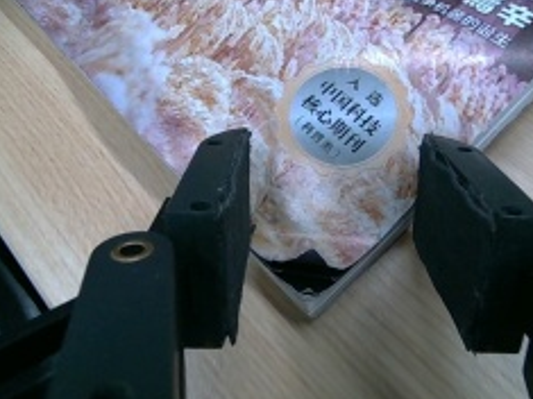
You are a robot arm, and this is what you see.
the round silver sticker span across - 22 millimetres
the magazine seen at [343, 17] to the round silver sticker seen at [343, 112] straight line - 30 millimetres
